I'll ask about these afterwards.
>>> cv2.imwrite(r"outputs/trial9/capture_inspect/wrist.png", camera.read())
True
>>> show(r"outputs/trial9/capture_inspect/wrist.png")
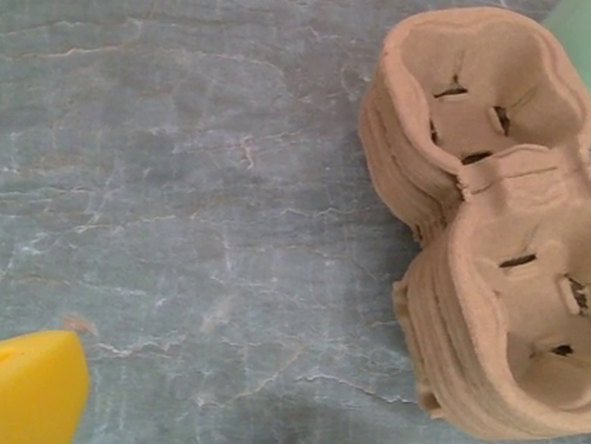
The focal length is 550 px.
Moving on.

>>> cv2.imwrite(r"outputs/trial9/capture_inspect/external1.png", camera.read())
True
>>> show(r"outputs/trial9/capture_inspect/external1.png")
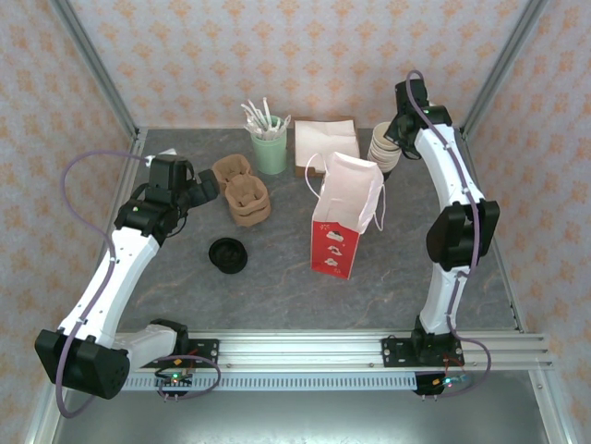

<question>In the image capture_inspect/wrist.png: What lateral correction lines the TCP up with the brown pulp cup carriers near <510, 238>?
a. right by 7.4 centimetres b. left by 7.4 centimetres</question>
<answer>a</answer>
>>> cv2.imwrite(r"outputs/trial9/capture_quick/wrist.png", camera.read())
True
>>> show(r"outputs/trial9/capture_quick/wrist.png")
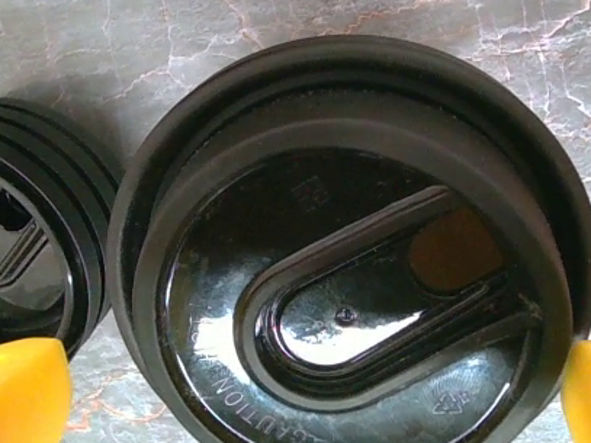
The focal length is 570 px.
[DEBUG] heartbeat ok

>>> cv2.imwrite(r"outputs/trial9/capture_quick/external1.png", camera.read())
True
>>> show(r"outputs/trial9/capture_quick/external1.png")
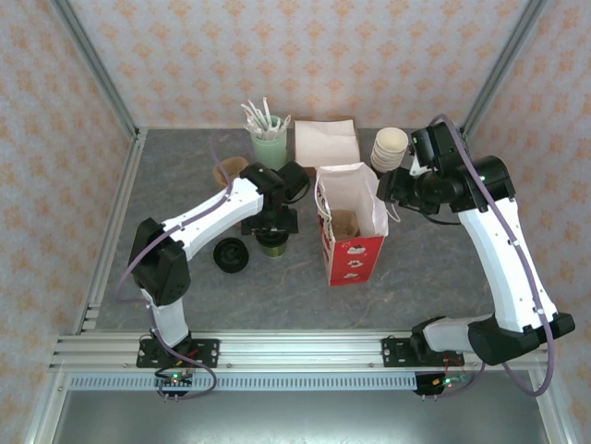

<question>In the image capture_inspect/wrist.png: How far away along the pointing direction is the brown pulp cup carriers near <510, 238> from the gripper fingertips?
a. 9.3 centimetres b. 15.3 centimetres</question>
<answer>b</answer>
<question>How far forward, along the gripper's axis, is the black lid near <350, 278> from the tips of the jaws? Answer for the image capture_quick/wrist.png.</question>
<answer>0.7 centimetres</answer>
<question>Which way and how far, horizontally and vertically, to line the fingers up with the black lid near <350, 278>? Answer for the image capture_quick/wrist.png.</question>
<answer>Right by 0.6 centimetres; up by 1.3 centimetres</answer>
